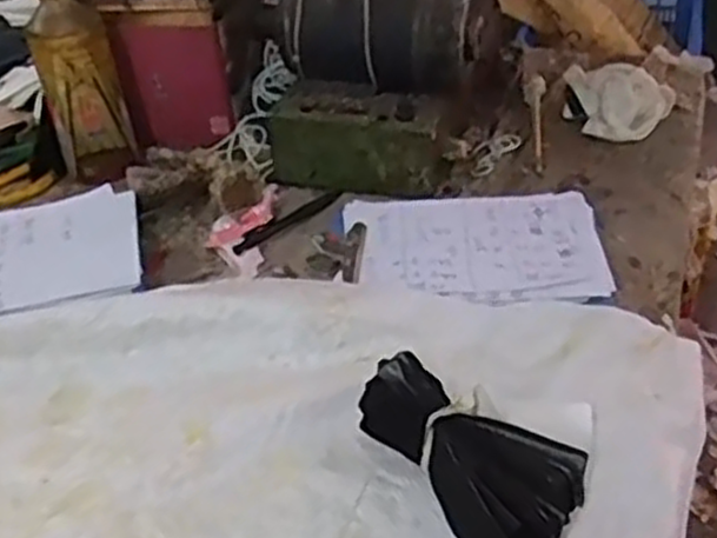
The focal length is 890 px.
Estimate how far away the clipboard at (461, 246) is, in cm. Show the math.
Edge pixels: (355, 261), (605, 253)
Physical size ≈ 20.0 cm
Size in pixels = √((605 − 355)² + (261 − 253)²) = 250 px
Distance from the camera = focal length × physical size ÷ size in pixels = 890 × 20.0 ÷ 250 = 71.2 cm
